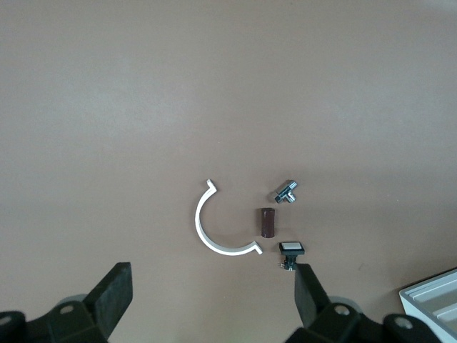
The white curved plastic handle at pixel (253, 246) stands 2.1 cm high.
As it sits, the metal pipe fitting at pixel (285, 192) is 1.8 cm tall.
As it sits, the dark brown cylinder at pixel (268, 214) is 2.2 cm tall.
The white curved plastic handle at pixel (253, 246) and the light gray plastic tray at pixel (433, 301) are 44.0 cm apart.
